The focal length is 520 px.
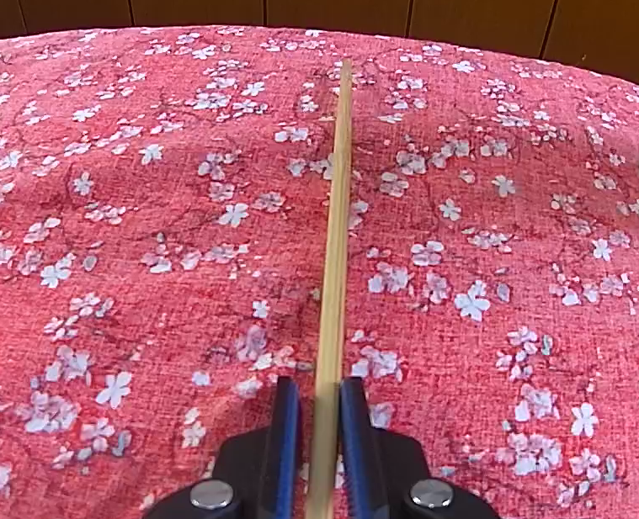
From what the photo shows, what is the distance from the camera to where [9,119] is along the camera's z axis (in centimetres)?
20.3

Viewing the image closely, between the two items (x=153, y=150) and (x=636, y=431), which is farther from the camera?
(x=153, y=150)

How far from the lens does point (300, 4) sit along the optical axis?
1.22 meters

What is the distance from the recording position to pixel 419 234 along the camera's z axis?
0.17 m

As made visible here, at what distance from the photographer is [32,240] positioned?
0.16m

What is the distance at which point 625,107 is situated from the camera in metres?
0.23

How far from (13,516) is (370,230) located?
0.13m

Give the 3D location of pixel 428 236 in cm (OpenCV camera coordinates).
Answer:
(3.5, -0.7, 16.5)

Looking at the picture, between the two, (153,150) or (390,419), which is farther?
(153,150)

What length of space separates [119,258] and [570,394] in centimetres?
14.0

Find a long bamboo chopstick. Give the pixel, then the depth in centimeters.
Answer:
(338,226), 15.2 centimeters

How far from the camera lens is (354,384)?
112 mm

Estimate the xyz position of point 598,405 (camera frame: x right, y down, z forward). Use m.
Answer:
(0.079, 0.041, 0.127)

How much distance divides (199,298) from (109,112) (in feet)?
0.36

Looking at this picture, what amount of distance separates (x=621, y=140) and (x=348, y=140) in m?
0.14

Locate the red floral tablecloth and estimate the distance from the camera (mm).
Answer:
[25, 270], 148 mm

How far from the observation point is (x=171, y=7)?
124.2cm

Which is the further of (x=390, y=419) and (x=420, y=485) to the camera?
(x=390, y=419)

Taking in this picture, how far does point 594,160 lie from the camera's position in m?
0.20
